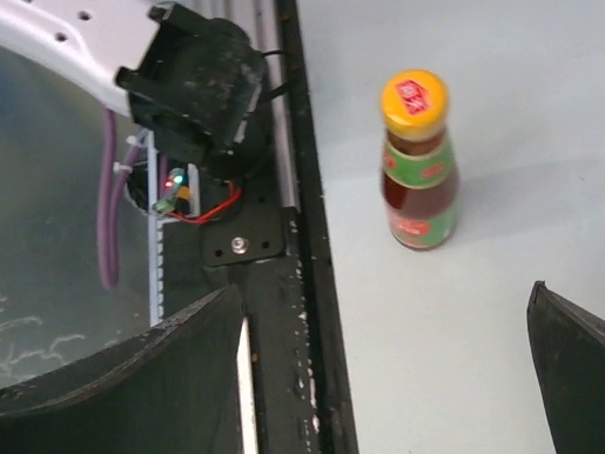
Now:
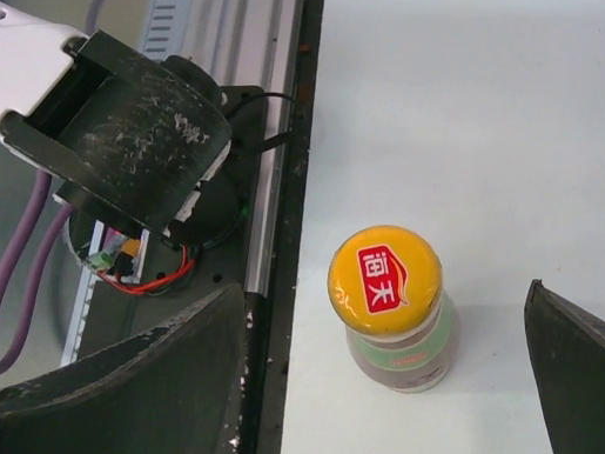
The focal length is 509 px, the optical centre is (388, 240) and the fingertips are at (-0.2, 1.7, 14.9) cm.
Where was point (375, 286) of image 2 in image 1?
[410, 101]
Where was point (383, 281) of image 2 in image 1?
[415, 98]
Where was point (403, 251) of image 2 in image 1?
[423, 81]
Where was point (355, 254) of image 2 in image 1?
[398, 89]
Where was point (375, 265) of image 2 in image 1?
[411, 92]
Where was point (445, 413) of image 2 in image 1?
[461, 264]
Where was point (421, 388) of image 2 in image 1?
[438, 244]
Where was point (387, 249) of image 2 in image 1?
[413, 82]
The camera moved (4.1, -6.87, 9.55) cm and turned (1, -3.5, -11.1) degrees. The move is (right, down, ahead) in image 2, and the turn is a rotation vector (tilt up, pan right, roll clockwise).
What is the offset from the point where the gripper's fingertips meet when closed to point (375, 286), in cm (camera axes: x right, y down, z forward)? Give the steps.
Same point in image 1: (410, 101)
Lens distortion: small
Corrected for the turn = (410, 101) rotated by (-1, 3.5, 11.1) degrees = (467, 119)
Shift in y = 119 - 286 = -167 px
Pixels from centre = 119 - 240 = -121 px
Depth = (focal length × move down - pixels from centre × move ahead) / shift = (509 × (-6.87) - (-121) × 9.55) / (-167) = (-3496.83 - (-1155.55)) / (-167) = -2341.28 / (-167) = 14.0 cm
Right of the camera = (x - centre x) × depth / focal length = (375 - 388) × 14.0 / 509 = -0.4 cm
Down from the camera = (y - centre y) × depth / focal length = (286 - 240) × 14.0 / 509 = 1.3 cm
From the fingertips = (right, down, depth) - fingertips = (-0.4, 1.3, 14.0) - (-0.2, 1.7, 14.9) = (-0.2, -0.4, -0.9) cm
Between the fingers? yes
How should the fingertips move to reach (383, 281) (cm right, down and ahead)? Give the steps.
Same point in image 1: (415, 98)
Lens distortion: small
Corrected for the turn = (415, 98) rotated by (-1, 3.5, 11.1) degrees = (472, 117)
Shift in y = 117 - 281 = -164 px
Pixels from centre = 117 - 240 = -123 px
Depth = (focal length × move down - pixels from centre × move ahead) / shift = (509 × (-6.87) - (-123) × 9.55) / (-164) = (-3496.83 - (-1174.65)) / (-164) = -2322.18 / (-164) = 14.2 cm
Right of the camera = (x - centre x) × depth / focal length = (383 - 388) × 14.2 / 509 = -0.1 cm
Down from the camera = (y - centre y) × depth / focal length = (281 - 240) × 14.2 / 509 = 1.1 cm
From the fingertips = (right, down, depth) - fingertips = (-0.1, 1.1, 14.2) - (-0.2, 1.7, 14.9) = (0.1, -0.6, -0.7) cm
Between the fingers? yes
